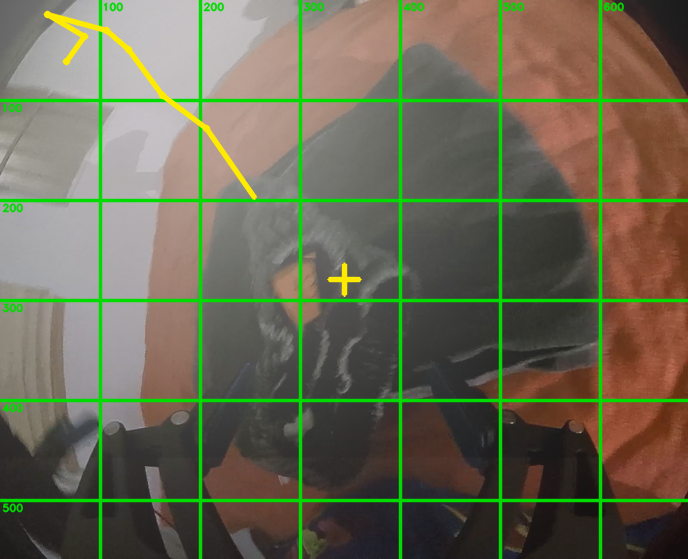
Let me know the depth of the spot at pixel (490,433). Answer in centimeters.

6.5

